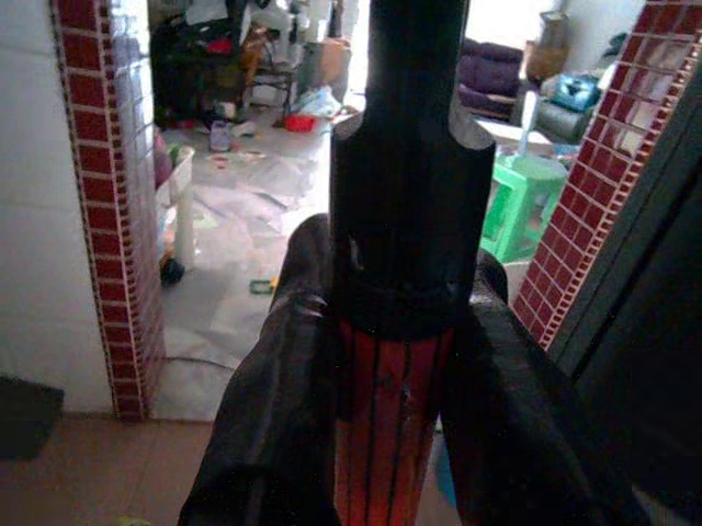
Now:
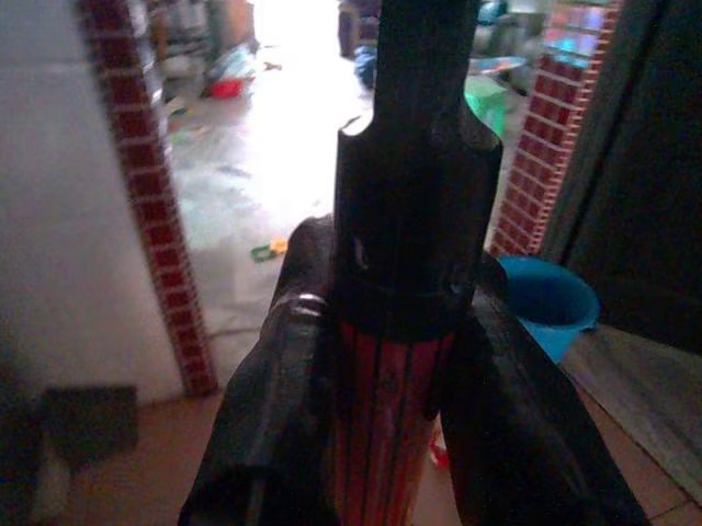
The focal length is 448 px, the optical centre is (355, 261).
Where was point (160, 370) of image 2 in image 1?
[90, 383]
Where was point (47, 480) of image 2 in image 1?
out of view
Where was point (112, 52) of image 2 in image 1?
[74, 50]
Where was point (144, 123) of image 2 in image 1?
[104, 127]
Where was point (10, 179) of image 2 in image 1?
out of view
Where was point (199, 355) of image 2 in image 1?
[132, 377]
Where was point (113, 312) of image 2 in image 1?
[50, 311]
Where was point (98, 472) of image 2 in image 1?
out of view
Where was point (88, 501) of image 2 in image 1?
out of view
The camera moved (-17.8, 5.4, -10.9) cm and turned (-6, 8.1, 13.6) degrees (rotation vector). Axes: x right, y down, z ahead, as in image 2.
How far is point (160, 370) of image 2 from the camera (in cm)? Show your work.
Same point in image 1: (90, 383)
Lens distortion: small
With the camera's turn undone = (90, 383) rotated by (6, -8.1, -13.6) degrees = (42, 413)
Parallax in x = 42 - 160 = -118 px
Pixels from centre = 42 - 355 = -313 px
Depth = (focal length * move right - pixels from centre * move ahead) / parallax = (448 * (-17.8) - (-313) * (-10.9)) / (-118) = (-7974.4 - 3411.7) / (-118) = -11386.1 / (-118) = 96.5 cm
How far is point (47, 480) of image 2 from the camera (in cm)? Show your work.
Same point in image 1: out of view, so can't triangulate
Estimated depth ≈ 80.7 cm
